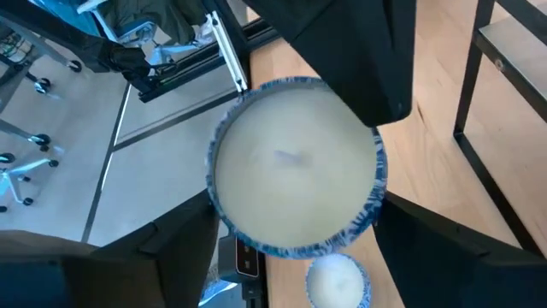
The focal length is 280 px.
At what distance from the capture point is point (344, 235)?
8.6 cm

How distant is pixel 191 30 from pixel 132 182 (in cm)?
123.0

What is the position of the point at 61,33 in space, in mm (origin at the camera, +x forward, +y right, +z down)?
(535, -411, -231)

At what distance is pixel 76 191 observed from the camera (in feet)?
6.966

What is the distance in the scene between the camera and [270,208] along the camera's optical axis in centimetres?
9.8

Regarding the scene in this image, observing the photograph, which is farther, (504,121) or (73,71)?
(73,71)

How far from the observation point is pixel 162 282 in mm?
61

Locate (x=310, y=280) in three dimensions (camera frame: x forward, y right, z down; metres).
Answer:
(0.279, 0.039, 0.129)

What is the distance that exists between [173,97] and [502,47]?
2263 millimetres

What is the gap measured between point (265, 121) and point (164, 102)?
7.622ft

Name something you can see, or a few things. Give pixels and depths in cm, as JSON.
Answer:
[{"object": "blue-and-white patterned bowl", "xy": [295, 167], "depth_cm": 10.3}, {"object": "smaller blue-rimmed bowl", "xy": [338, 280], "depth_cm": 27.0}]

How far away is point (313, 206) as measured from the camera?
96mm

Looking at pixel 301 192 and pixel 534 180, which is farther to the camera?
pixel 534 180

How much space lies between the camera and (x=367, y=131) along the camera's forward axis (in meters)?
0.096

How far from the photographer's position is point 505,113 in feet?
1.007

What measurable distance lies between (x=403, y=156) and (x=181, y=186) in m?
1.519

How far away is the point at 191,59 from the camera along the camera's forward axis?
64.6 centimetres

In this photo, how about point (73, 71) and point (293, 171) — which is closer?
point (293, 171)
